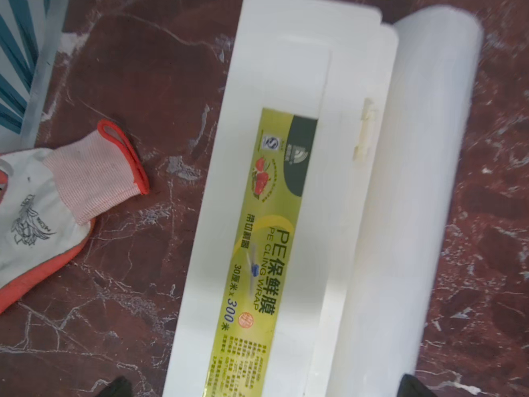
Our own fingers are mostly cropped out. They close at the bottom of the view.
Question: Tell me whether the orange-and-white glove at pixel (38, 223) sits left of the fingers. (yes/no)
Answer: Yes

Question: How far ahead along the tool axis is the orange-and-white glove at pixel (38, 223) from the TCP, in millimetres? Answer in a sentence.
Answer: In the pointing direction, the distance still to close between the jaws and the orange-and-white glove at pixel (38, 223) is 144 millimetres.

